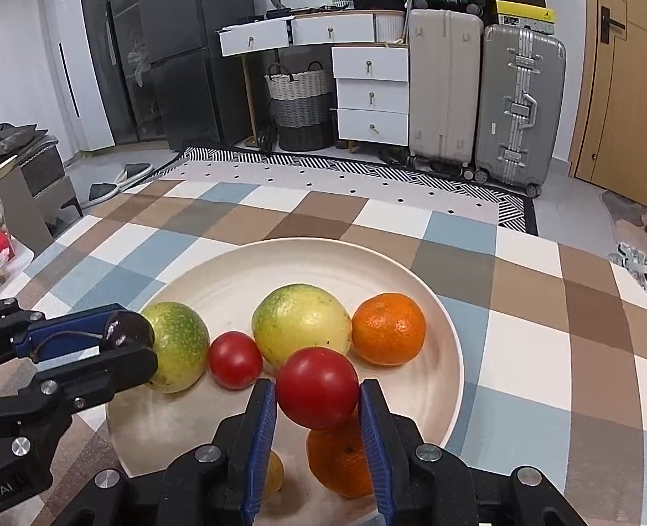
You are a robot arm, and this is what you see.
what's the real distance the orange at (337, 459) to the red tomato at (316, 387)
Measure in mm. Approx. 37 millimeters.
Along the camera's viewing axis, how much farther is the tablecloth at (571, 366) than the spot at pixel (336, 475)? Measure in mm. Approx. 55 millimeters.
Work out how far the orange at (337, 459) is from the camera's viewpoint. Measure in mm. Approx. 114 millimeters.
